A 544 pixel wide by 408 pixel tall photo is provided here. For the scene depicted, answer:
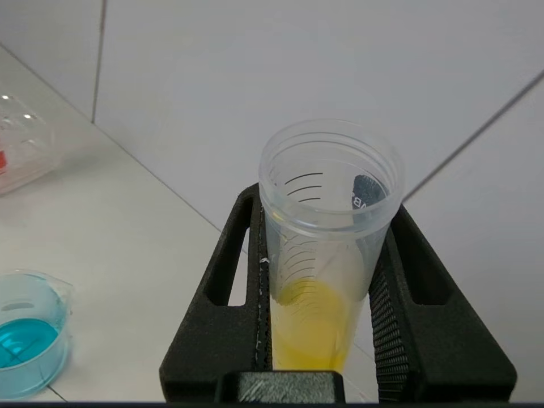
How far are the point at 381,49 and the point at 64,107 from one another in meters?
0.479

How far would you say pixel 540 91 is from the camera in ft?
0.851

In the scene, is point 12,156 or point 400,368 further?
point 12,156

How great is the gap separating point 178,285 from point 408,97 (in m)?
0.337

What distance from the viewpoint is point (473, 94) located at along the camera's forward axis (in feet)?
0.931

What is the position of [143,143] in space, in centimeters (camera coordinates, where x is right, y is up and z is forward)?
(-18.1, 8.6, 52.8)

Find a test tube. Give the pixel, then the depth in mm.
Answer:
[324, 238], 85 mm

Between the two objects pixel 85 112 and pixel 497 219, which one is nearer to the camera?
pixel 497 219

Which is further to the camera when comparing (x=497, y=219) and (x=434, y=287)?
(x=497, y=219)

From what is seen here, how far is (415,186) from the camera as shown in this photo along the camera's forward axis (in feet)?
1.141

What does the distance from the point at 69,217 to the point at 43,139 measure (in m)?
0.122

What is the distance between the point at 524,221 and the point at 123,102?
487 millimetres

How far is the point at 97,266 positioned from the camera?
1.435ft

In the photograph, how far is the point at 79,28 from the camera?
1.574ft

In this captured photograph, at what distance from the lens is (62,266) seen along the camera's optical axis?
16.59 inches

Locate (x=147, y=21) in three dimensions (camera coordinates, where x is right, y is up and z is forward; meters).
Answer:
(-0.138, 0.204, 0.417)

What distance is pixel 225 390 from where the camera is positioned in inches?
2.39

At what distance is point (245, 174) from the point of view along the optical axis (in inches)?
18.02
